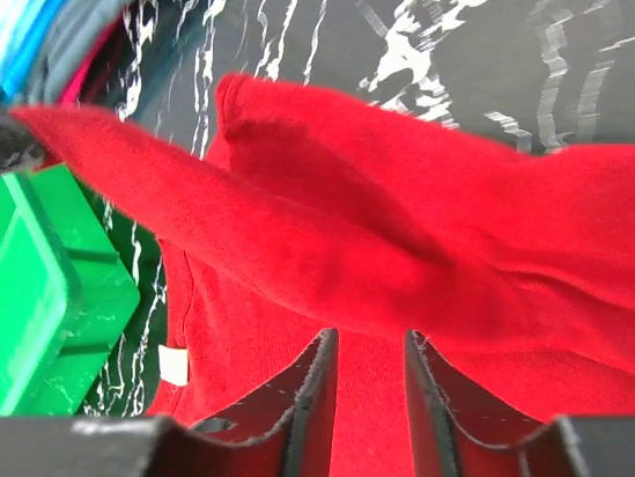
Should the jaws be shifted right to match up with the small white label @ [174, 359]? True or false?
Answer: false
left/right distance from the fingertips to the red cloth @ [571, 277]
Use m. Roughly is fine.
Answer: right by 0.08 m
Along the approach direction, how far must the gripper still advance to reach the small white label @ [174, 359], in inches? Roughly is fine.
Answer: 3 in
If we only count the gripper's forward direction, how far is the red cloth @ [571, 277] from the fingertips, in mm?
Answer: 33 mm
